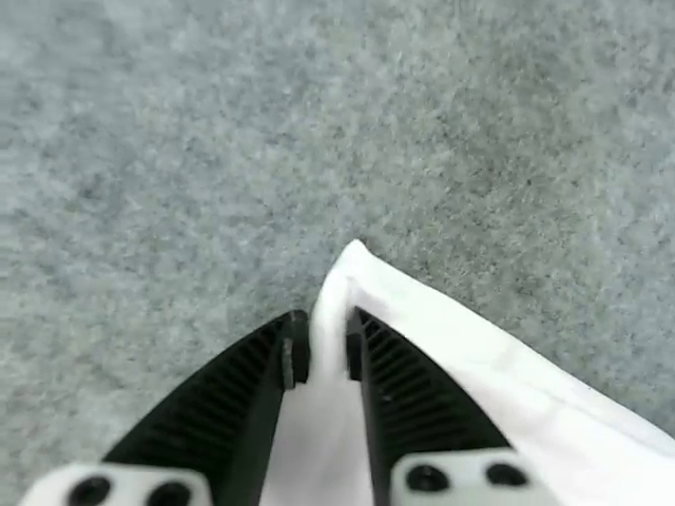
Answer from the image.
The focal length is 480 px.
Input: is the spot at pixel (154, 455) more distant from the lens than the spot at pixel (41, 369)
Answer yes or no.
Output: no
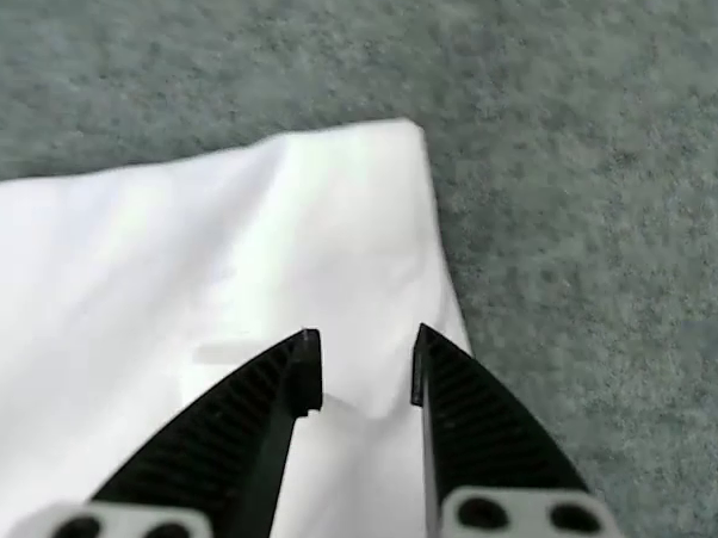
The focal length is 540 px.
Input: is the spot at pixel (418, 23) more distant from the lens than the spot at pixel (85, 311)
Answer yes or no.
Output: yes
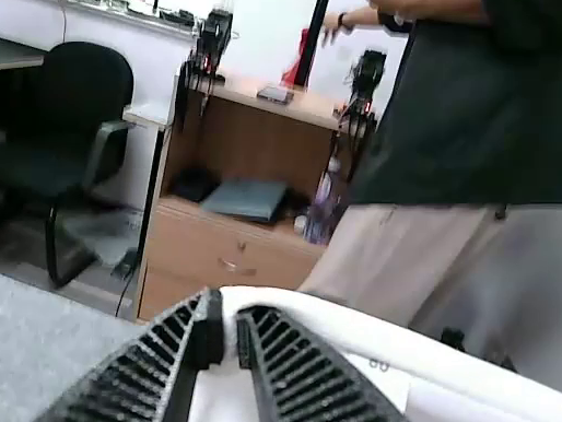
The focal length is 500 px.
Input: is the spot at pixel (501, 213) more distant from the lens than the spot at pixel (75, 182)
Answer yes or no.
Output: no
